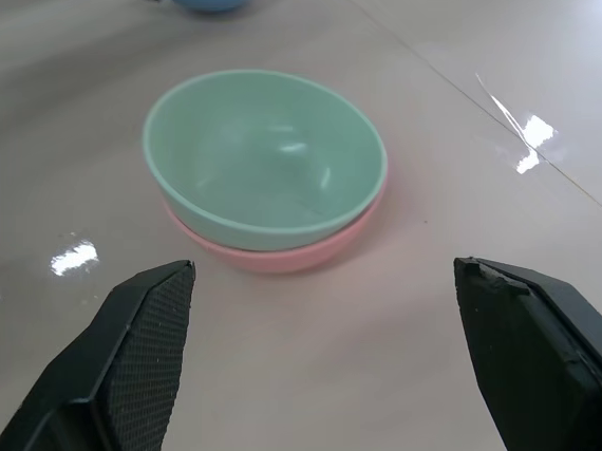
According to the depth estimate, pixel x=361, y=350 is 23 cm from the camera.
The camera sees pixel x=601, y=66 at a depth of 39 cm.
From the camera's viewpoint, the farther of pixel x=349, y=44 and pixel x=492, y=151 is pixel x=349, y=44.
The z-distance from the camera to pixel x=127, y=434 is 6 cm.
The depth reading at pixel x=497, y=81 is 38 cm.
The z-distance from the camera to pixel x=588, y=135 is 34 cm.
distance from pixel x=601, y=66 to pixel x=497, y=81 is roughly 10 cm
